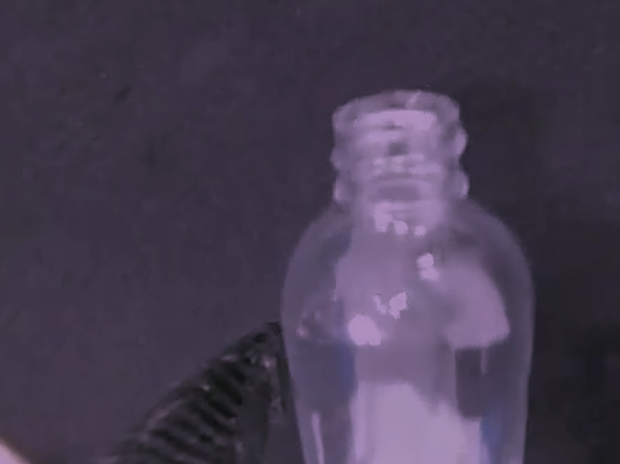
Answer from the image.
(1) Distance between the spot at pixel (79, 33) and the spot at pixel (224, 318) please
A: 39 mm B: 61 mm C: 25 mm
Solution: B
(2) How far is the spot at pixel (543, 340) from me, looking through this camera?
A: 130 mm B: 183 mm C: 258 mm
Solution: A
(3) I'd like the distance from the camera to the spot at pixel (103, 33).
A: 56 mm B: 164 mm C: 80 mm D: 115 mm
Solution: D
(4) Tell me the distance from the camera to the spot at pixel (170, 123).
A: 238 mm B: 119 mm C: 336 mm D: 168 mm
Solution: B
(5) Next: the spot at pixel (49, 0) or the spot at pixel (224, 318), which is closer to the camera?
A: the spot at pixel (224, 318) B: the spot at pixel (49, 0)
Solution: B
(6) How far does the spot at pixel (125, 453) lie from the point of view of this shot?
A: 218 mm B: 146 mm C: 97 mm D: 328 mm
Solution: C
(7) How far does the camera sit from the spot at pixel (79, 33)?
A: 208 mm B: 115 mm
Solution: B
